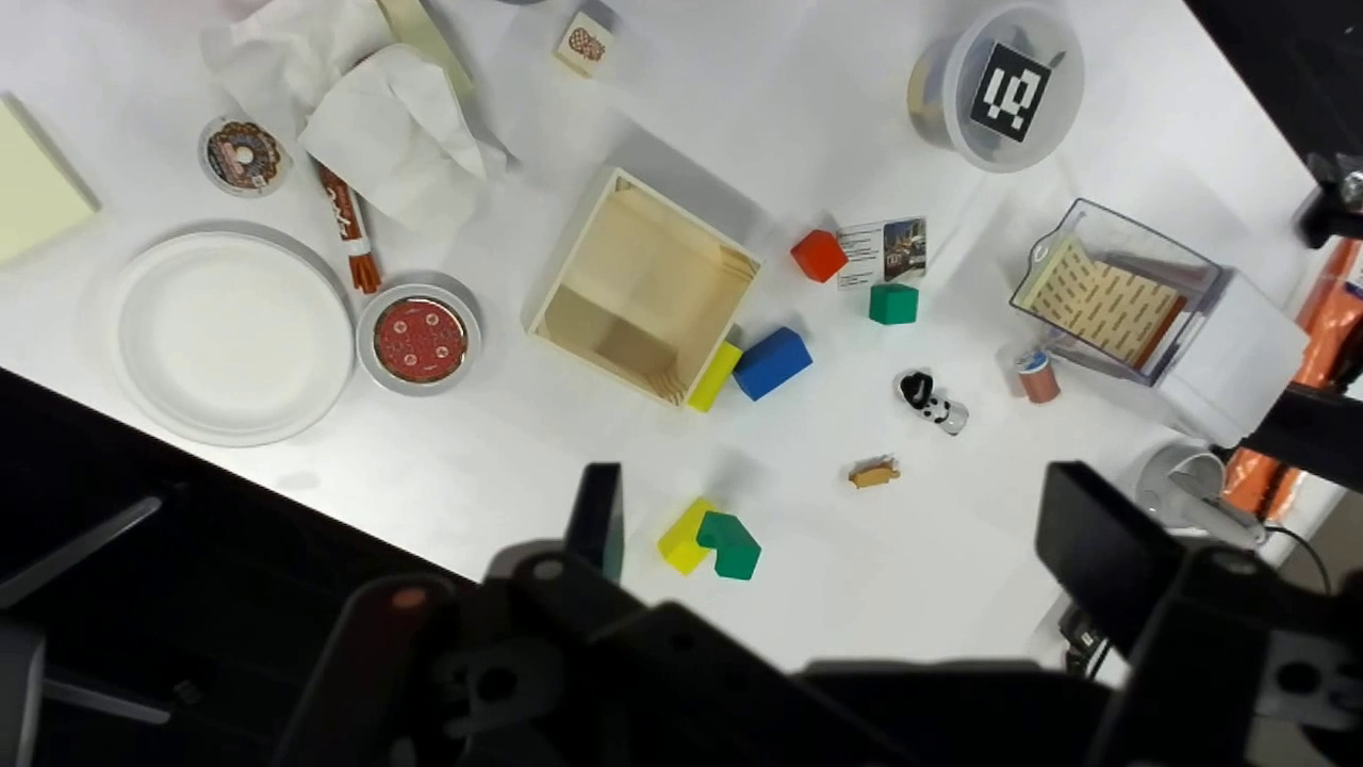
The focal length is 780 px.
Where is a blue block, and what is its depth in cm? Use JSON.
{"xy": [771, 364], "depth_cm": 63.7}
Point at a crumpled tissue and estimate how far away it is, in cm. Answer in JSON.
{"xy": [399, 130], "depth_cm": 50.7}
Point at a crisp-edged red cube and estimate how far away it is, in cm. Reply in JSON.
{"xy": [820, 256], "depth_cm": 62.2}
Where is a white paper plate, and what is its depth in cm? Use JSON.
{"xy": [233, 336], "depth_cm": 54.2}
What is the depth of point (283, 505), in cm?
130.6
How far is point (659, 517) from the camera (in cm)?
68.2
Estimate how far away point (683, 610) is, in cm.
9.7
